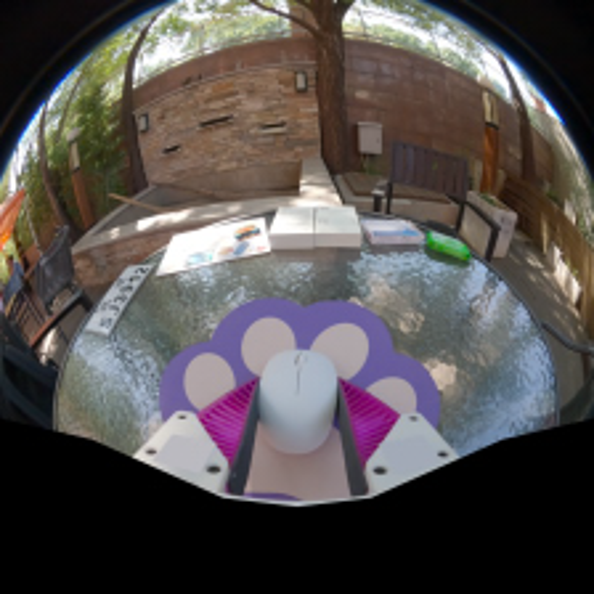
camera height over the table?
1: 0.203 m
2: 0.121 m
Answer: 1
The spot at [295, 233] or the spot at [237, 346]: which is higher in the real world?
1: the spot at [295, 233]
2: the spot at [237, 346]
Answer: 1
